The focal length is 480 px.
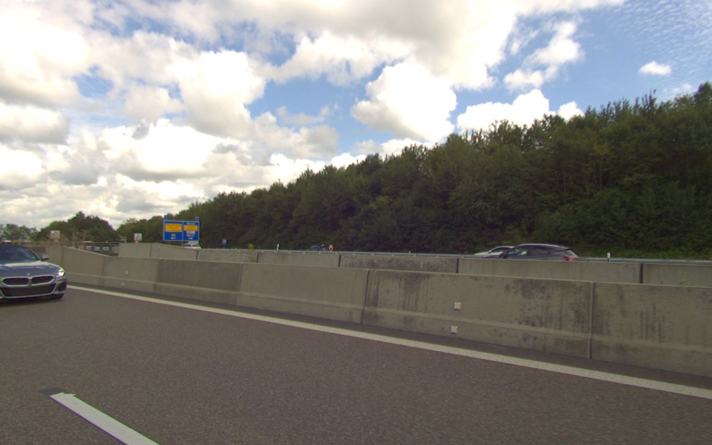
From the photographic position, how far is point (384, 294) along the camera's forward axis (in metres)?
7.83

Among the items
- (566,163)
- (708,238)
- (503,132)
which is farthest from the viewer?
(503,132)

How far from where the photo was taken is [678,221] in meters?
43.7

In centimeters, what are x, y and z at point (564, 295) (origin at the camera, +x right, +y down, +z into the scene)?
(260, 89, 611)

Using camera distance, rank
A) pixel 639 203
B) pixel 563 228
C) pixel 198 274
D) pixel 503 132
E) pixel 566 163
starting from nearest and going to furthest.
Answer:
pixel 198 274 → pixel 639 203 → pixel 563 228 → pixel 566 163 → pixel 503 132

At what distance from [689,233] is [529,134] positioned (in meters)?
28.4

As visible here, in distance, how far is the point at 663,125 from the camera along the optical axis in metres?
48.8

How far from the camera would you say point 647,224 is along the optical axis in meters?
44.0

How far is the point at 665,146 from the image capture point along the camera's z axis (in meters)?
45.6

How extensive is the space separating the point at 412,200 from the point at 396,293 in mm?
62361

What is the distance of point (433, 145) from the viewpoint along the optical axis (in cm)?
7899

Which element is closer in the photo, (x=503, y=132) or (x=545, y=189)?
(x=545, y=189)

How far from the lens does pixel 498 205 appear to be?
182ft

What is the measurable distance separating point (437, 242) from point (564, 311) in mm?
55572

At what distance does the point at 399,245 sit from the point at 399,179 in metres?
15.7

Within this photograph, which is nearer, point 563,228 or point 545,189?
point 563,228

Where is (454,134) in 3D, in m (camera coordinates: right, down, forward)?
(15.82, -13.79, 78.79)

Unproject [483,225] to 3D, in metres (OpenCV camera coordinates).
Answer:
(15.48, 0.41, 59.43)

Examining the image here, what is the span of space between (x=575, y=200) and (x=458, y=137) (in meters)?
19.3

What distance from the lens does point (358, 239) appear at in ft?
245

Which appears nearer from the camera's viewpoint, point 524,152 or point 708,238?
point 708,238

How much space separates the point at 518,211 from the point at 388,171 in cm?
2696

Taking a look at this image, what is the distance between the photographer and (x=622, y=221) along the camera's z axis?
45.1 m
